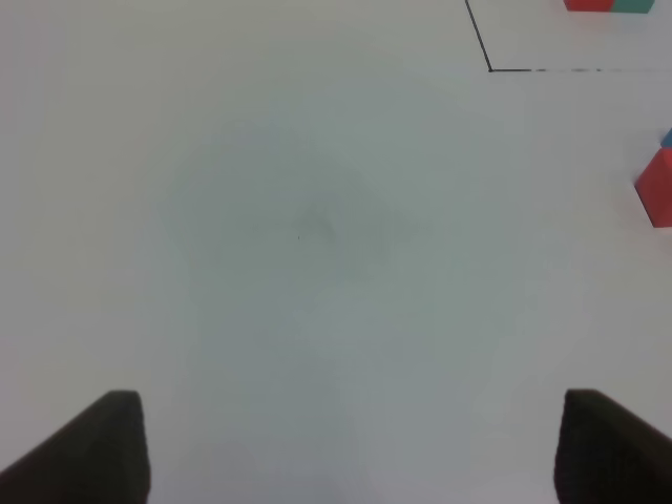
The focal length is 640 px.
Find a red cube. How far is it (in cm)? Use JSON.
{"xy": [654, 183], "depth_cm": 44.1}
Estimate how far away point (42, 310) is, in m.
0.38
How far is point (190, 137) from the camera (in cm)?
46.4
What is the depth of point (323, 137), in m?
0.47
